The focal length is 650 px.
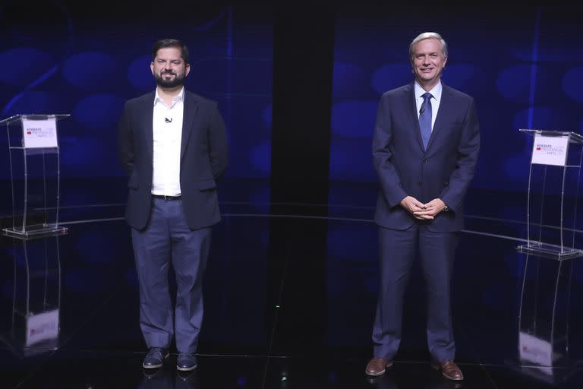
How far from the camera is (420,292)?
14.9 ft

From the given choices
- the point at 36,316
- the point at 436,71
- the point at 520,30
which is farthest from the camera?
the point at 520,30

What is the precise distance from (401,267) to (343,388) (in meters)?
0.62

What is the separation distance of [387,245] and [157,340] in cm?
120

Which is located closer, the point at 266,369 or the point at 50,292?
the point at 266,369

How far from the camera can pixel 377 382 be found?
3092 millimetres

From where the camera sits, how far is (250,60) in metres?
10.1

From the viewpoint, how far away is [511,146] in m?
9.63

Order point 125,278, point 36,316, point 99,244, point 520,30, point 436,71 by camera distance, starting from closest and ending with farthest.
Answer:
1. point 436,71
2. point 36,316
3. point 125,278
4. point 99,244
5. point 520,30

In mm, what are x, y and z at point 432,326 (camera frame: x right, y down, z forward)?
(674, 630, 3133)

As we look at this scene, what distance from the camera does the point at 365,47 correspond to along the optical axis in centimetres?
1003

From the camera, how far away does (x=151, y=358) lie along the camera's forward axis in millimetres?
3162

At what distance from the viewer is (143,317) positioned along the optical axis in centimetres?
319

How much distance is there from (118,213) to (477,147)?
16.5ft

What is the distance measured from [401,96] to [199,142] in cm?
97

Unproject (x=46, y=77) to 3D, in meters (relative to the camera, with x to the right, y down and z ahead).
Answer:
(-3.56, -1.71, 9.53)

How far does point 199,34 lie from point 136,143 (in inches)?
286

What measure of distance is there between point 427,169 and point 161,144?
48.7 inches

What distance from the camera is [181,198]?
3.03m

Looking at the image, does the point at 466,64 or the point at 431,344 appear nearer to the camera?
the point at 431,344

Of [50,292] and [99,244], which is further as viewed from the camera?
[99,244]

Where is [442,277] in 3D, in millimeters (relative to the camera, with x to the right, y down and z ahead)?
(709, 391, 3080)

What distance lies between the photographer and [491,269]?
5219mm
